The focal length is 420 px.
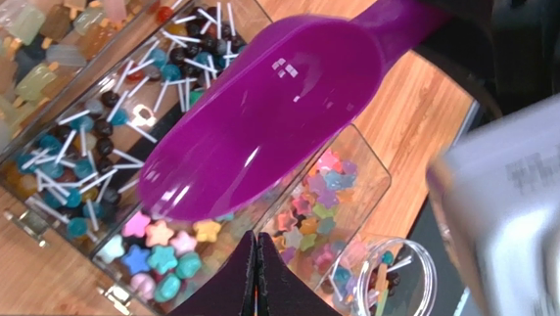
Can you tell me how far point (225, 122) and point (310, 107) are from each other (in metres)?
0.040

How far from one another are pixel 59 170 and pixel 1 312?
113mm

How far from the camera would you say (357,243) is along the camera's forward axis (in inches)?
15.50

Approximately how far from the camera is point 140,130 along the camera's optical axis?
345 mm

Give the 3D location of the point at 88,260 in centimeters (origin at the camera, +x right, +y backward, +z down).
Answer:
(-15.2, -32.3, 8.2)

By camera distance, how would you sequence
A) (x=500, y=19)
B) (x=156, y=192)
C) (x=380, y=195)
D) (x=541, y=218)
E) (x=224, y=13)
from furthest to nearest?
(x=380, y=195)
(x=224, y=13)
(x=156, y=192)
(x=500, y=19)
(x=541, y=218)

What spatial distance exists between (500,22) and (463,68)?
0.071 m

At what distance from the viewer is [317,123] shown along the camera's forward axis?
0.198m

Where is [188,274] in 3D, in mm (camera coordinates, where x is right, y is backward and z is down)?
(-75, -335, 95)

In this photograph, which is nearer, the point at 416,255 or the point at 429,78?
the point at 416,255

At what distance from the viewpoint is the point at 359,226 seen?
433 mm

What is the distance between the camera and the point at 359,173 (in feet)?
1.498

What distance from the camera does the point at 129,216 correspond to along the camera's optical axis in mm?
326

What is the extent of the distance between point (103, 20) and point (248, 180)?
0.744 ft

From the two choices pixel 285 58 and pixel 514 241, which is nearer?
pixel 514 241

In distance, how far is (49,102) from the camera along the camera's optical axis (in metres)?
0.307

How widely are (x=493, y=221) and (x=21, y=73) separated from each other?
13.02 inches

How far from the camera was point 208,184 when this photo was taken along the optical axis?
186mm

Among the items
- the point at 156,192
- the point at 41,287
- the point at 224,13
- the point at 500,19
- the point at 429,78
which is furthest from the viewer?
the point at 429,78

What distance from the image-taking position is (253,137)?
0.632ft

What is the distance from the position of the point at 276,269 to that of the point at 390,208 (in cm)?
40.3

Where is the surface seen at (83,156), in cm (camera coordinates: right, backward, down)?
(-14.9, -31.4, -0.1)

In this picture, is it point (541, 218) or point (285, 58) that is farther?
point (285, 58)
